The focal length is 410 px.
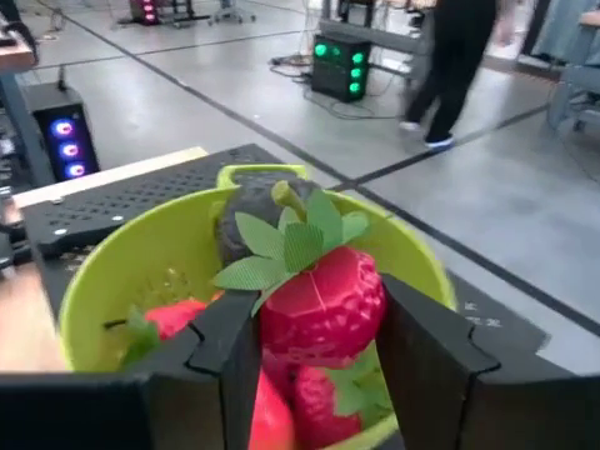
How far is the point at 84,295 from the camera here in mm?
160

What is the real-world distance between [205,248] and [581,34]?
2.94m

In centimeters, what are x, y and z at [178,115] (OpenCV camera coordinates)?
(-95.6, -85.5, 313.4)

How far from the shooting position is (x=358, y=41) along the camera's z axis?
326.2 cm

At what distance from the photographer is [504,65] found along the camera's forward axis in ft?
14.61

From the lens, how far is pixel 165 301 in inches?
7.96

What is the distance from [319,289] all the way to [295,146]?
2.71 metres

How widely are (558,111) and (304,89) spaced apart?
2.00m

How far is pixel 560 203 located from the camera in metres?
2.24

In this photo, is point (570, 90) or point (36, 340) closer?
point (36, 340)

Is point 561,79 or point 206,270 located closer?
point 206,270

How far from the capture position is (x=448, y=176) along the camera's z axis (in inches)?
96.86

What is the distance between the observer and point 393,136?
291.1 centimetres

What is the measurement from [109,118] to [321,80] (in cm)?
178.7

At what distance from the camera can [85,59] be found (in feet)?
14.61

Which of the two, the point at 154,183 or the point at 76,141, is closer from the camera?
the point at 154,183

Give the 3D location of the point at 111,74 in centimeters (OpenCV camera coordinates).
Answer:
(-189.8, -151.7, 399.2)

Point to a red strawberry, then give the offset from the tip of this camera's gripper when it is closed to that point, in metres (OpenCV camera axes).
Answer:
(321,306), offset (-0.001, 0.000, -0.021)
